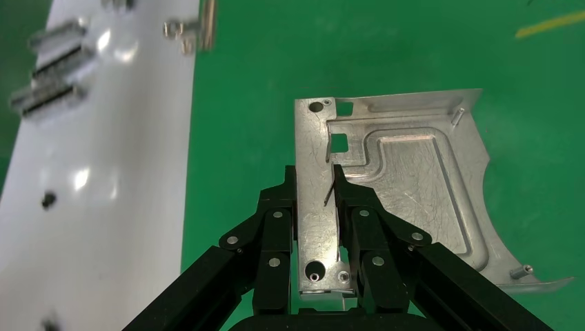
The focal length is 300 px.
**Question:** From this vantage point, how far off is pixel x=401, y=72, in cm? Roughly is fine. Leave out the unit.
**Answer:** 26

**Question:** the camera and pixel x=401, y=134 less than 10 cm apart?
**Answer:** No

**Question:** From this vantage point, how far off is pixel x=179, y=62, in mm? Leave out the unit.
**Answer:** 427

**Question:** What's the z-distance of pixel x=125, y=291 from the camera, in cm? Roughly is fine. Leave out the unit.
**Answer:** 33

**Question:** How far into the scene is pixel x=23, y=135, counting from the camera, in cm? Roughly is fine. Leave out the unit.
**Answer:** 46

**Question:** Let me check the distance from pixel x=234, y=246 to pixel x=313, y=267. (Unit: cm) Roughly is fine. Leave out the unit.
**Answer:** 4

